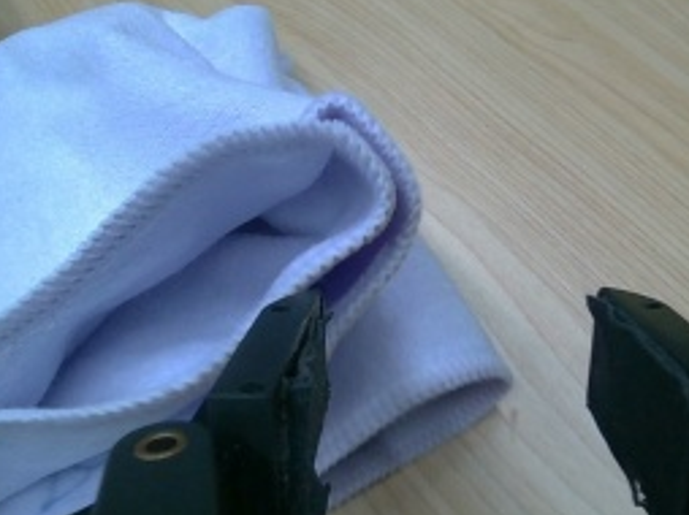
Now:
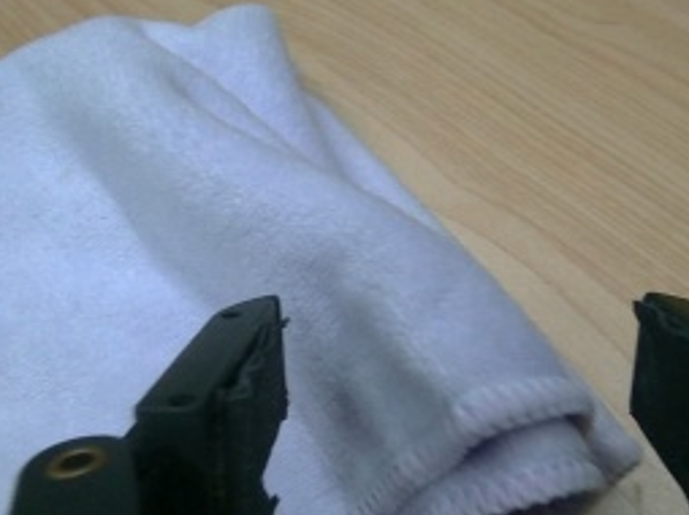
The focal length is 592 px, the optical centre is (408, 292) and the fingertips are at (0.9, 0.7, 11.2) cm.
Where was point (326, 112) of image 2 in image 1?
[308, 96]
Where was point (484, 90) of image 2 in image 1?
[447, 89]
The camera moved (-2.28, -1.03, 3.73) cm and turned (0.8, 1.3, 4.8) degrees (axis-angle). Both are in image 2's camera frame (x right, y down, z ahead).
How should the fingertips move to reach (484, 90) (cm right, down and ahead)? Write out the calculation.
In image 1: (447, 89)
Lens distortion: small
Without the rotation = (447, 89) rotated by (-0.8, -1.3, -4.8) degrees = (417, 96)
Disparity in x = 417 - 484 = -67 px
Pixels from centre = 417 - 408 = 9 px
Depth = (focal length · move right - pixels from centre · move ahead) / disparity = (592 · (-2.28) - 9 · 3.73) / (-67) = (-1349.76 - 33.57) / (-67) = -1383.33 / (-67) = 20.6 cm
Right of the camera = (x - centre x) · depth / focal length = (484 - 408) · 20.6 / 592 = 2.6 cm
Down from the camera = (y - centre y) · depth / focal length = (90 - 292) · 20.6 / 592 = -7.0 cm
From the fingertips = (right, down, depth) - fingertips = (2.6, -7.0, 20.6) - (0.9, 0.7, 11.2) = (1.7, -7.7, 9.4) cm
Would closing now pinch that exact spot? no
